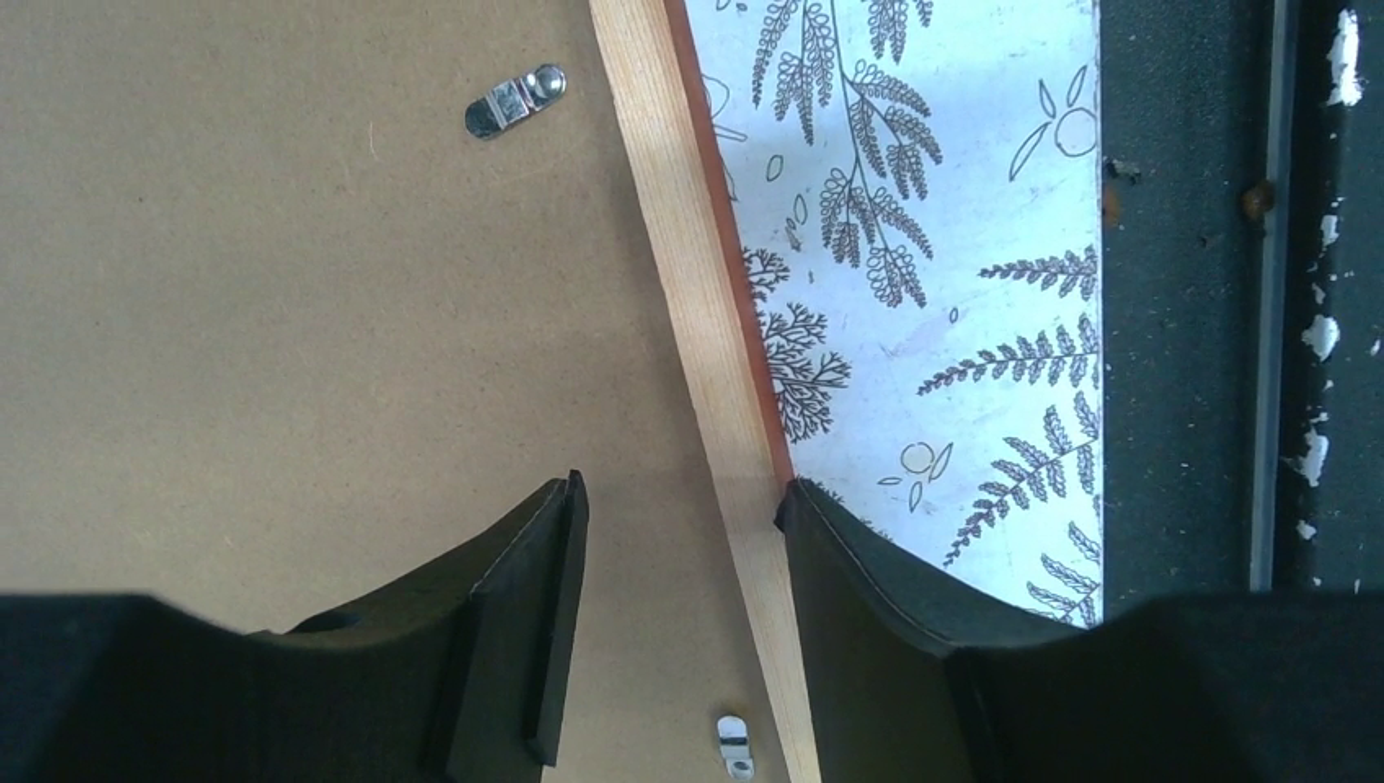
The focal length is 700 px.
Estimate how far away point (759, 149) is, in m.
0.148
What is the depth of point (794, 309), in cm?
15.6
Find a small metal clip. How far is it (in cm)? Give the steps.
Position in the image: (513, 101)
Edges: (466, 128), (563, 72)
Size in the image = sqrt((563 - 466)**2 + (128 - 72)**2) = 112 px
Actual size ~ 2.4 cm
Depth = focal length * actual size / size in the image = 700 * 2.4 / 112 = 15.0 cm
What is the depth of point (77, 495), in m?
0.222
